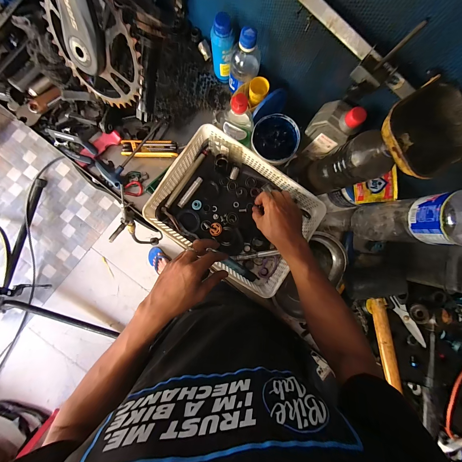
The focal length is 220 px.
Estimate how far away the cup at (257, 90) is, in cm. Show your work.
Edge pixels: (257, 76), (254, 107)
Real span parallel to the image plane ≈ 6.5 cm
Span in pixels = sqrt((257 - 254)^2 + (107 - 76)^2) = 31 px
Distance = focal length * real span / span in pixels = 220 * 6.5 / 31 = 46.1 cm
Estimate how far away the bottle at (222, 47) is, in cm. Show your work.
Edge pixels: (222, 11), (222, 82)
Real span parallel to the image plane ≈ 14.9 cm
Span in pixels = 82 - 11 = 71 px
Distance = focal length * real span / span in pixels = 220 * 14.9 / 71 = 46.2 cm
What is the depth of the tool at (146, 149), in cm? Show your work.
Edge pixels: (121, 148), (178, 148)
Real span parallel to the image plane ≈ 13.6 cm
Span in pixels = 178 - 121 = 57 px
Distance = focal length * real span / span in pixels = 220 * 13.6 / 57 = 52.5 cm
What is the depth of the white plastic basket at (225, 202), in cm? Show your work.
Edge pixels: (160, 182), (289, 271)
Real span parallel to the image plane ≈ 35.9 cm
Span in pixels = sqrt((289 - 160)^2 + (271 - 182)^2) = 157 px
Distance = focal length * real span / span in pixels = 220 * 35.9 / 157 = 50.3 cm
